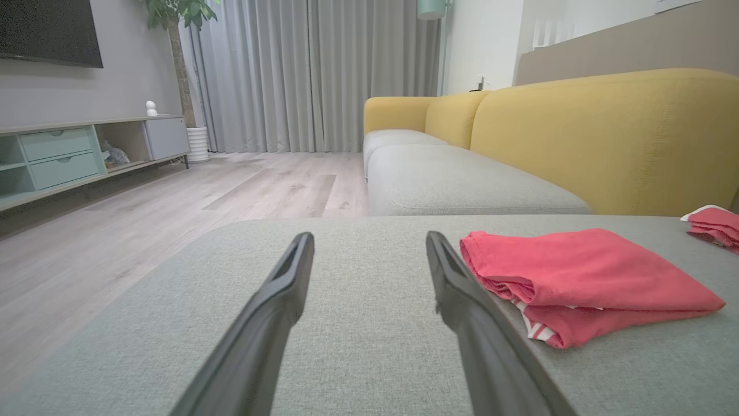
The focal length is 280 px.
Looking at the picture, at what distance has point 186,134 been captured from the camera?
2.636m

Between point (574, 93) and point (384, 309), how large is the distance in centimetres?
99.7

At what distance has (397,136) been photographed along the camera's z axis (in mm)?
2154

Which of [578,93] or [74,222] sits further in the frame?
[74,222]

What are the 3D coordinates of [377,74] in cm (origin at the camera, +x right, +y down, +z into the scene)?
(11.0, -182.7, 350.6)

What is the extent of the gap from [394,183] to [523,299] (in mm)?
647

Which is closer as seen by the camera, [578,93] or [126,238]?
[578,93]

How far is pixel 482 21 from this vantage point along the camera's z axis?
2196 millimetres

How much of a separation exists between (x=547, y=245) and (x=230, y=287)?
0.360m

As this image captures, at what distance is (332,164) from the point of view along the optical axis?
291.3 centimetres

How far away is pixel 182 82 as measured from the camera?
2.828 m

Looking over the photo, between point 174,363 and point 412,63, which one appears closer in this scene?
point 174,363

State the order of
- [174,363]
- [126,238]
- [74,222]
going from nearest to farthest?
[174,363], [126,238], [74,222]

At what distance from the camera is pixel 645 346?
8.89 inches

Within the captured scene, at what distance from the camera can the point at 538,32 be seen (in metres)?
1.638

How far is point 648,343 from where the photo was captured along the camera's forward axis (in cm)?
22.9

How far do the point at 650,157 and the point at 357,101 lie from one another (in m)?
3.385

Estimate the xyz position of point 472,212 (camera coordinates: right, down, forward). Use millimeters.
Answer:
(254, -19, 691)

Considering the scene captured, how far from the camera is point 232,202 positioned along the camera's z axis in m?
1.769

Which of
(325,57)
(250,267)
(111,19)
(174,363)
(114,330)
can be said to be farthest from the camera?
(325,57)

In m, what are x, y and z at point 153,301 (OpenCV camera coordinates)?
(-0.236, 0.090, 0.300)

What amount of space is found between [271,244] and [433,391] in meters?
0.297

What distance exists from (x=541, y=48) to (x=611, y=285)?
5.697 ft
